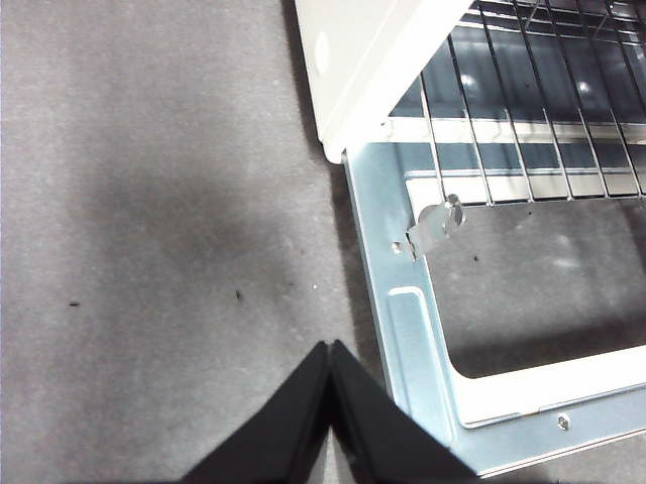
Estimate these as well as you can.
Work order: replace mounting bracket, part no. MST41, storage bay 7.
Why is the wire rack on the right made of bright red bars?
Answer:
It isn't red; its bars are dark, silvery metal.
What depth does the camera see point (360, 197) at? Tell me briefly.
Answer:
The depth is 0.230 meters.
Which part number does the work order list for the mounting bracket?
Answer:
MST41
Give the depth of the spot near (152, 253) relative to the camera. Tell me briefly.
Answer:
The camera is 0.232 meters from the spot near (152, 253).
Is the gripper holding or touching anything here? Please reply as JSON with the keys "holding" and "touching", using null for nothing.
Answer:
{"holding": null, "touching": null}
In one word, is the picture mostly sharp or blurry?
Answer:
Sharp
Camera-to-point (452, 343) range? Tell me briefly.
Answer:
About 0.266 meters from the camera.
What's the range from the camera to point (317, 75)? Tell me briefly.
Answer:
Roughly 0.242 meters from the viewpoint.
